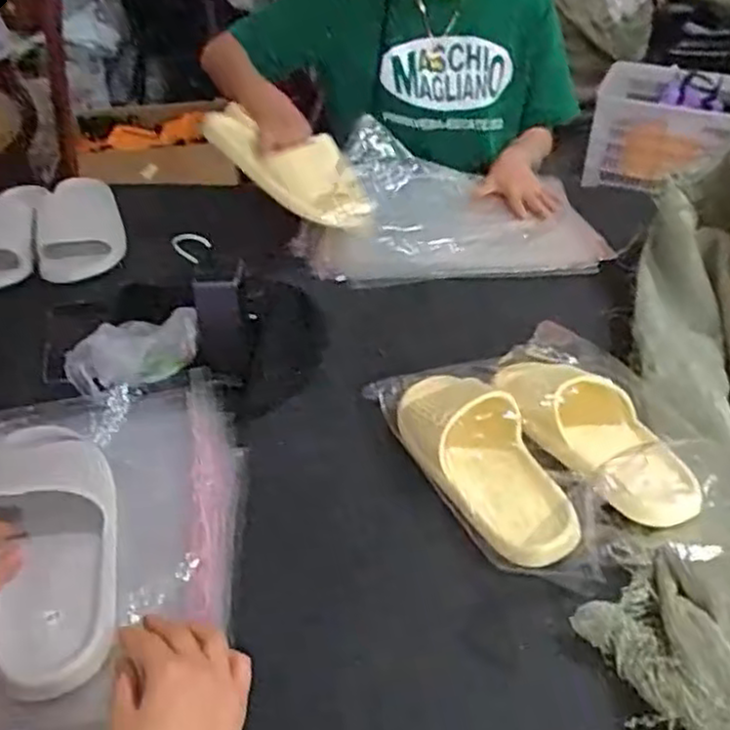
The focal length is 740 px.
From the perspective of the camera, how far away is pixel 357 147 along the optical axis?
3.528 feet

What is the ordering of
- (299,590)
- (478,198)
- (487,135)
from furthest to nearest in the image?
(487,135) > (478,198) > (299,590)

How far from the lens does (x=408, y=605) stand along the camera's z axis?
2.069ft

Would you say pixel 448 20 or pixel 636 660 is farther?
pixel 448 20

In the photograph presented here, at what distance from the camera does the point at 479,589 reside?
2.048 feet

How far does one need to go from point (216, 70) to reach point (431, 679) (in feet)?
3.05

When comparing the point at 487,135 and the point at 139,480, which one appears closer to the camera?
the point at 139,480

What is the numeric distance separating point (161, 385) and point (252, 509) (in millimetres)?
176

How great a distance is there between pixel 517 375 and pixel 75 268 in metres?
0.65

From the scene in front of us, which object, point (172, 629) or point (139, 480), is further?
point (139, 480)

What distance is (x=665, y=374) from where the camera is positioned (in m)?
0.74

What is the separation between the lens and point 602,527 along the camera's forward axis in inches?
24.35

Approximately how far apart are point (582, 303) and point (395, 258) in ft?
0.83

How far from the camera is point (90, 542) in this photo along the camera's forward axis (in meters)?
0.63

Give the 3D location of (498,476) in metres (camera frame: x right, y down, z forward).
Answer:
(0.121, 0.102, 0.674)

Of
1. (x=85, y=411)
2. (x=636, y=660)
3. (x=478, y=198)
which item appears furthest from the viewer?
(x=478, y=198)

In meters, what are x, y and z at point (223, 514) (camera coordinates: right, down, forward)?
(-0.130, 0.138, 0.680)

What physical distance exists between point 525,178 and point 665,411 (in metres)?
0.64

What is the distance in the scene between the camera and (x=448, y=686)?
579 mm

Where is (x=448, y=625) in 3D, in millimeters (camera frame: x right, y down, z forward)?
(69, 215, 613)

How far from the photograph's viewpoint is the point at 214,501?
0.68 m

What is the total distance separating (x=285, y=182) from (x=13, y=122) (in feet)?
3.89

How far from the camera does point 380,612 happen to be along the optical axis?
630mm
